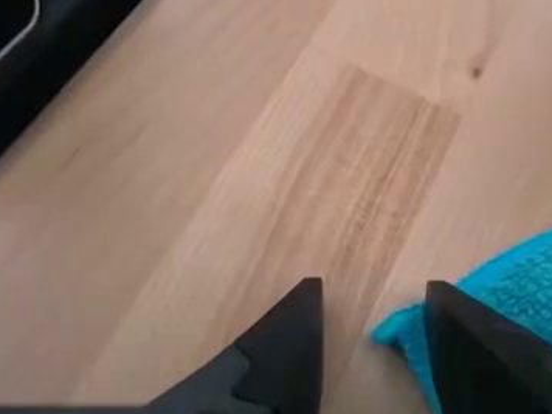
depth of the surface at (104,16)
134mm
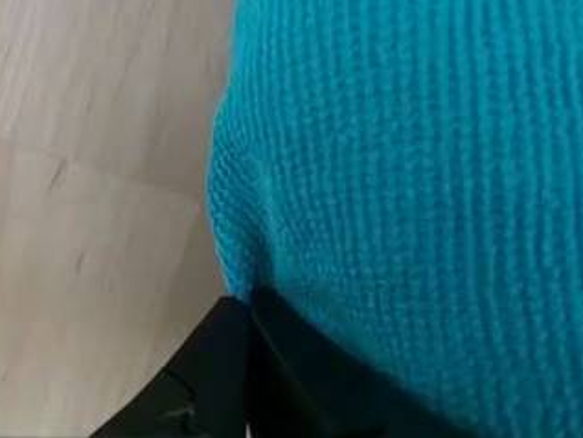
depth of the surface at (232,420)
63mm
